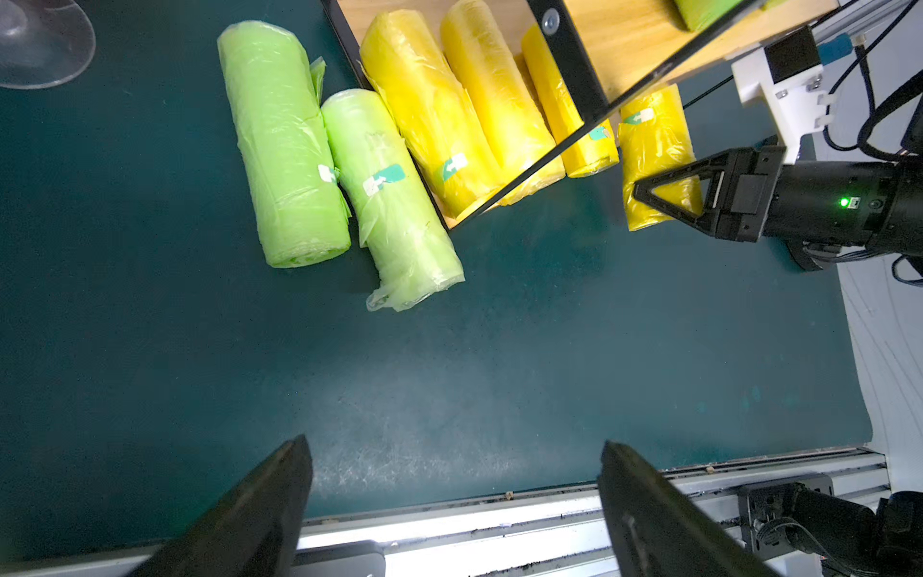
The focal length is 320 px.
**Question:** Is the target, the black post located at 573,74, left or right of where the fingers are?
**Answer:** Right.

**Question:** How far past the fingertips, in the pointing direction, is the black post located at 573,74? Round it.
**Answer:** Roughly 0.07 m.

**Question:** Is the yellow roll located at 654,135 at a distance of less than 0.7 m from the tips of the gripper fingers? Answer yes or no.
**Answer:** Yes.

**Question:** Give the two-axis move, ignoring depth, that centers the gripper on the shelved yellow rolls located at 434,114. Round it.
**Answer:** 0.02 m left / 0.08 m up.

